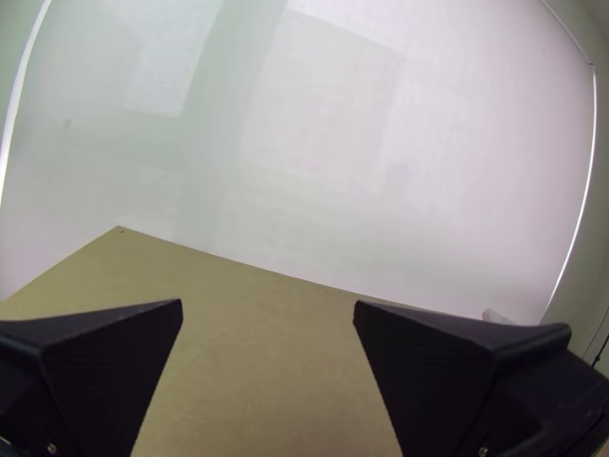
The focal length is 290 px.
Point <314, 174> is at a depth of 559 millimeters.
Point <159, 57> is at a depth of 442 millimeters.
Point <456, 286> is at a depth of 699 millimeters.
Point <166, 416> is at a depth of 184 millimeters.
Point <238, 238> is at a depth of 559 millimeters.
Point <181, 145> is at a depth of 495 millimeters.
